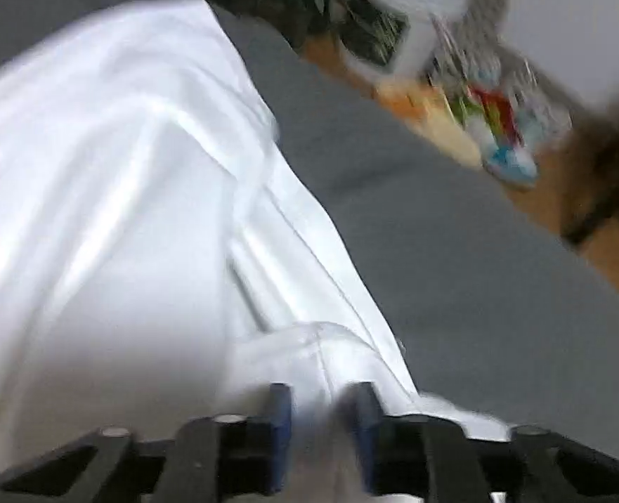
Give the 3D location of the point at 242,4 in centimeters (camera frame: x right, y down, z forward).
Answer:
(-12.6, -46.0, 89.0)

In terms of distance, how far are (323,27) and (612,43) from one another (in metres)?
0.70

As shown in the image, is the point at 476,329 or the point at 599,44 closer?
the point at 476,329

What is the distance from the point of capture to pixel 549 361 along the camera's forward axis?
0.24m

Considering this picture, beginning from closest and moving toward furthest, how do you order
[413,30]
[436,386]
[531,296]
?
[436,386] → [531,296] → [413,30]

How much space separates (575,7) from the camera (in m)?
1.04

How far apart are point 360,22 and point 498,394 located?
91.1 cm

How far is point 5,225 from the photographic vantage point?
0.534ft

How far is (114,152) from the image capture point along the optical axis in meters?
0.19

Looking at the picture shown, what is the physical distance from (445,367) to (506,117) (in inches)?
37.07

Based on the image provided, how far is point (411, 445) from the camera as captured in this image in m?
0.09

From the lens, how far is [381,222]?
0.26m

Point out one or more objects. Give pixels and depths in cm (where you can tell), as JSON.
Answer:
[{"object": "white garment", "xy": [33, 235]}, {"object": "grey bed", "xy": [455, 277], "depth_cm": 25.5}, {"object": "white bucket", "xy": [405, 3], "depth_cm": 89.6}]

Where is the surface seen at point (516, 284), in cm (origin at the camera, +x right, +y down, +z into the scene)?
(11.1, 1.7, 26.3)

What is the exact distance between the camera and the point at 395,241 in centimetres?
25.8

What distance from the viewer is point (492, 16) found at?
1176 millimetres
